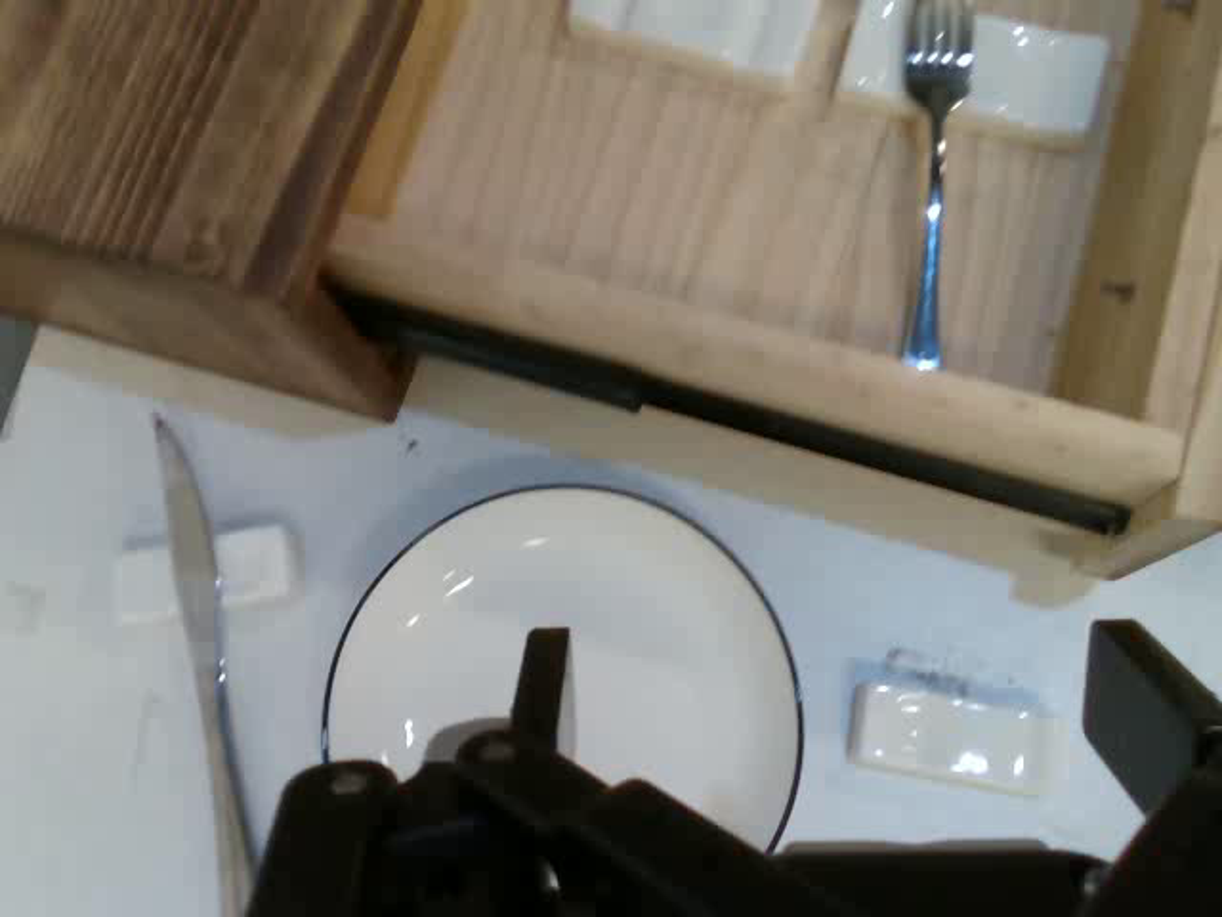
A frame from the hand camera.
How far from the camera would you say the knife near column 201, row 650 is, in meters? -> 0.484 m.
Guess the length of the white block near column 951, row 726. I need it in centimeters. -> 7.3 cm.
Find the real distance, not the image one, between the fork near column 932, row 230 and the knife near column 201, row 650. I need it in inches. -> 13.7 in.
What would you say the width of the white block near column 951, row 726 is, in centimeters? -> 3.1 cm.
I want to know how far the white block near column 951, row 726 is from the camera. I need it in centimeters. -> 44.0 cm.
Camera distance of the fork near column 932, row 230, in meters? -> 0.474 m.
